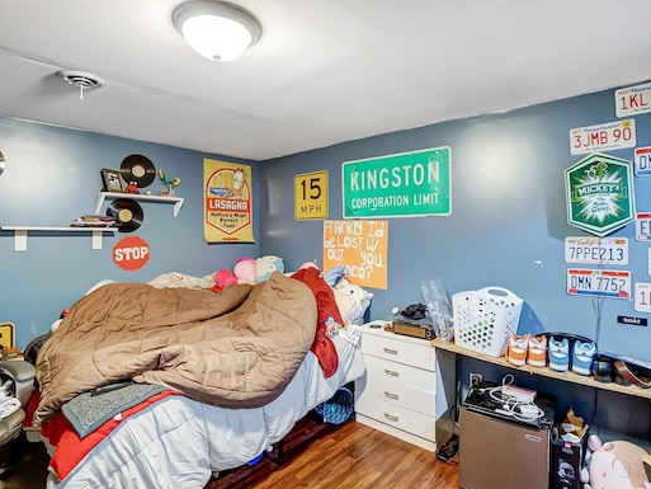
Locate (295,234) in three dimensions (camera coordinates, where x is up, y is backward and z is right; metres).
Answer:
(0.11, -3.73, -0.31)

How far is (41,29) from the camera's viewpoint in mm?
1457

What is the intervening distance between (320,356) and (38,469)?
70.7 inches

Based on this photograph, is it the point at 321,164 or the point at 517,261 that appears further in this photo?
the point at 321,164

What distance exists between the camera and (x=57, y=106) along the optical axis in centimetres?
234

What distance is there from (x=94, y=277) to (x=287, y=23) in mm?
2664

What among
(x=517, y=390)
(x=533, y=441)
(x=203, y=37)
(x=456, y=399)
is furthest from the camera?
(x=456, y=399)

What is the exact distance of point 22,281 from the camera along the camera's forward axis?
2.70m

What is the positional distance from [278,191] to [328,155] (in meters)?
0.80

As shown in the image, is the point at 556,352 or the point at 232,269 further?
the point at 232,269

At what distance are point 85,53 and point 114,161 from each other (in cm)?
161

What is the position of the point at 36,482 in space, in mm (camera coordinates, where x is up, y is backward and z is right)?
(-1350, -2127, -1641)

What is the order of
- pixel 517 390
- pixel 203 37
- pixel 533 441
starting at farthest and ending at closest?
1. pixel 517 390
2. pixel 533 441
3. pixel 203 37

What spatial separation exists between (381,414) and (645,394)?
159cm

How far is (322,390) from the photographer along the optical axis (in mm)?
2329

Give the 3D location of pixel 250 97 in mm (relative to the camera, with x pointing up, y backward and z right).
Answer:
(911, -2157, -456)

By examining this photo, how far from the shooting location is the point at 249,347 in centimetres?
203

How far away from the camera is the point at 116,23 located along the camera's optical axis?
1394 mm

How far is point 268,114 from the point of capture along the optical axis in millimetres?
2480

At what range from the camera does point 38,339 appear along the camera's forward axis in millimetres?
2599

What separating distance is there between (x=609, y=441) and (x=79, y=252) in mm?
3883

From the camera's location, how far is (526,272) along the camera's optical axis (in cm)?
221

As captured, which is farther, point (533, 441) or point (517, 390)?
point (517, 390)
